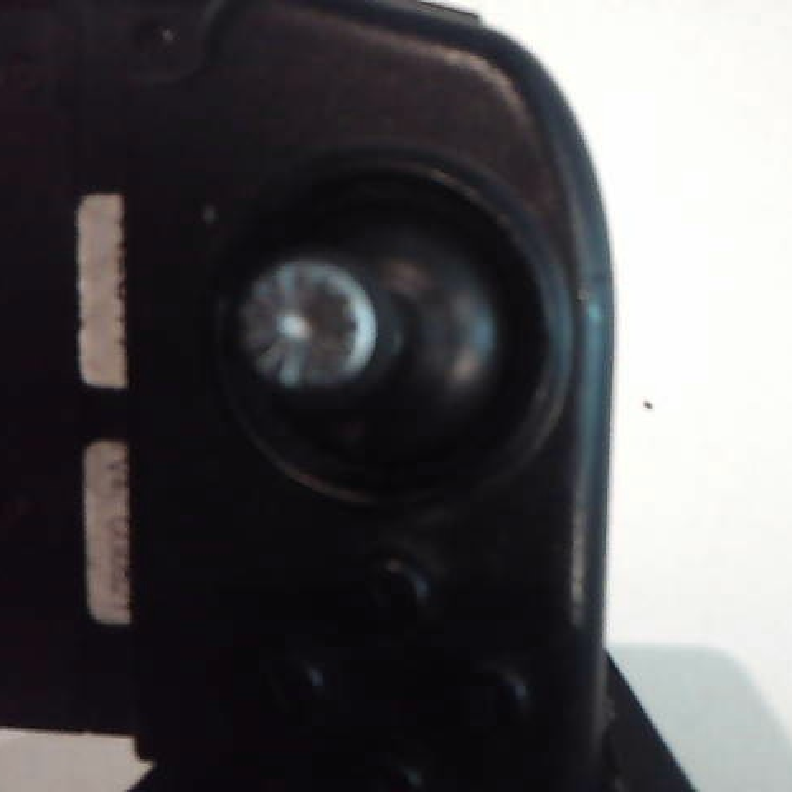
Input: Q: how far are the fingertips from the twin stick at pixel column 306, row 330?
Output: Approximately 2.0 in
